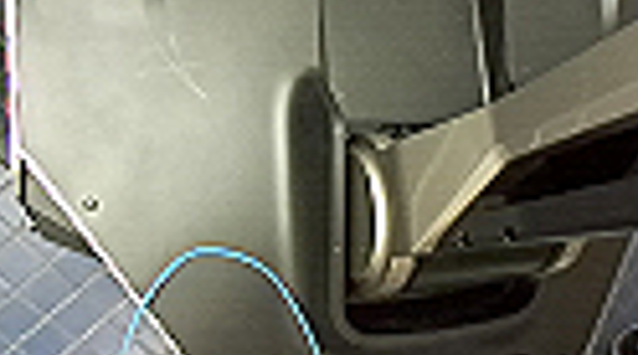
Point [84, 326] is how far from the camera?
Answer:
623 mm.
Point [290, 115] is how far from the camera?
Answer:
370 mm.
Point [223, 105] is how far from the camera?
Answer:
359 mm.
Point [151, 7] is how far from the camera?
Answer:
347 mm.
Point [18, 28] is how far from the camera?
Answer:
320 mm.
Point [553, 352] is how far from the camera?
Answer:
454 mm.
